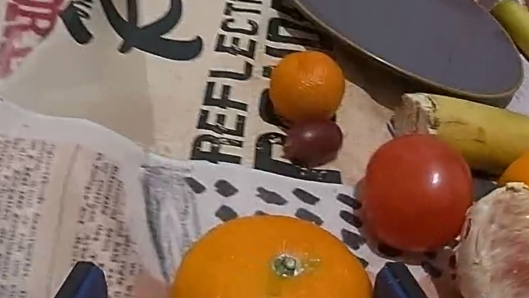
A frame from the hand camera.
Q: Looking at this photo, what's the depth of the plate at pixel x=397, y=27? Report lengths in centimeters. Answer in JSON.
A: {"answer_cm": 28.0}
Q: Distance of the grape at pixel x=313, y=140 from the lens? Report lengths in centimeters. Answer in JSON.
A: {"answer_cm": 18.9}
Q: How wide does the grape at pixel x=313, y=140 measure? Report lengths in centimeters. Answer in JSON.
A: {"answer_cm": 2.8}
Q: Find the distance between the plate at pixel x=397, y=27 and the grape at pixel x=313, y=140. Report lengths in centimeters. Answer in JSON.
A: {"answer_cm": 14.9}
